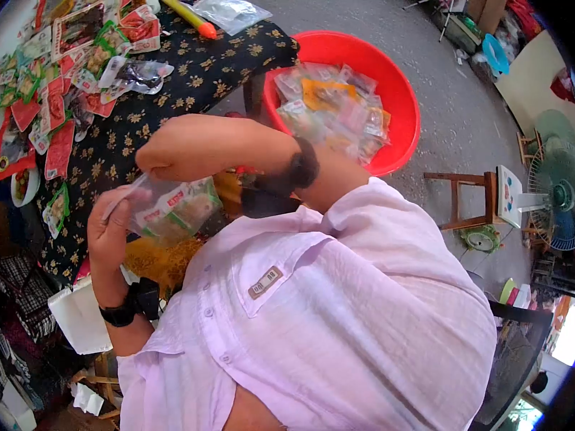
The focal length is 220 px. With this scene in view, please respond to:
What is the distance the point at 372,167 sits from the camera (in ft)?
2.642

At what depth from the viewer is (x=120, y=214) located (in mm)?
177

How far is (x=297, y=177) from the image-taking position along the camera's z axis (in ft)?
0.734

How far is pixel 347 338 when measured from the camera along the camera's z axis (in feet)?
0.432

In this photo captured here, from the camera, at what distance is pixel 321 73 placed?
2.655ft

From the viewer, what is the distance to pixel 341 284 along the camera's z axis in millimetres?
166

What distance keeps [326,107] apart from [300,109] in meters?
0.110

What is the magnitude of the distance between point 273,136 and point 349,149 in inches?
26.90

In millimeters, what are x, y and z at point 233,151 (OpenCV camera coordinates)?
(-43, -52, 171)

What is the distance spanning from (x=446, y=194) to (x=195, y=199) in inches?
48.97

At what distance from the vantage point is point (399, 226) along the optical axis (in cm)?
17.9

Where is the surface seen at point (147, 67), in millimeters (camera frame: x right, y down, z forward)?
(-278, -308, 304)

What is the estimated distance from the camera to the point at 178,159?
16.5 cm

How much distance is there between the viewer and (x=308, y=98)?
786mm

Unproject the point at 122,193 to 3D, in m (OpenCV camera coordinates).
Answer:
(-0.165, -0.022, 0.175)

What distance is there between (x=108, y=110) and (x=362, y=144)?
0.858 m

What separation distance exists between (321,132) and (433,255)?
2.341 ft
